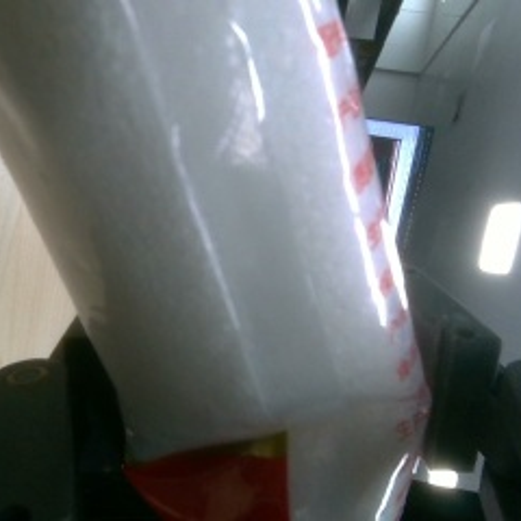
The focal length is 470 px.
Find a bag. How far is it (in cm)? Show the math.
Location: (222, 237)
Endpoints: (65, 282), (382, 209)
Size in the image = sqrt((382 - 65)**2 + (282 - 209)**2) = 325 px
Physical size ~ 4.6 cm
Distance from the camera = focal length * physical size / size in the image = 470 * 4.6 / 325 = 6.7 cm
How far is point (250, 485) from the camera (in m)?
0.069
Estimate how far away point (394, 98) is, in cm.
349.7
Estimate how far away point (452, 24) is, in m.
3.325
